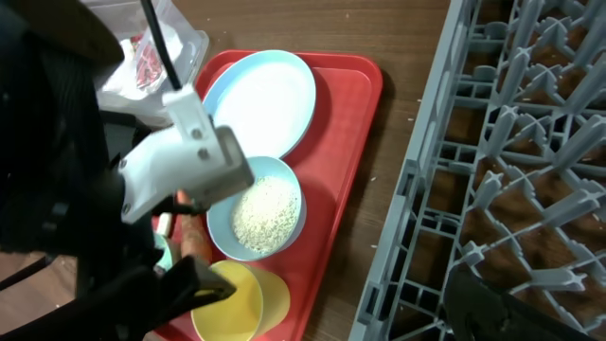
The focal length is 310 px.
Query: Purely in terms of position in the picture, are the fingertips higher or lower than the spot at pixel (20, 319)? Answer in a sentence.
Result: The fingertips are higher in the picture.
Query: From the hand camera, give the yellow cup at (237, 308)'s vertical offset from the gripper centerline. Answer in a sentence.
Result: In the gripper frame, the yellow cup at (237, 308)'s up/down displacement from the approach line is 20.0 cm down.
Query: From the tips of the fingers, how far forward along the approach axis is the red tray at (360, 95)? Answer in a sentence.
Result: In the pointing direction, the distance still to close between the jaws and the red tray at (360, 95) is 31.5 cm.
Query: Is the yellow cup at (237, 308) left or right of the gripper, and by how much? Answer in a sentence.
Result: Centering the tool tip on the yellow cup at (237, 308) calls for a sideways translation of 6.8 cm to the left.
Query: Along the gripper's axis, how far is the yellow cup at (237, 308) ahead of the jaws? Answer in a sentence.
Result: The approach-axis offset between the TCP and the yellow cup at (237, 308) is 16.4 cm.
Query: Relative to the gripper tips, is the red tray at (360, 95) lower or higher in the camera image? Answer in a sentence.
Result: In the camera image, the red tray at (360, 95) appears higher than the gripper tips.
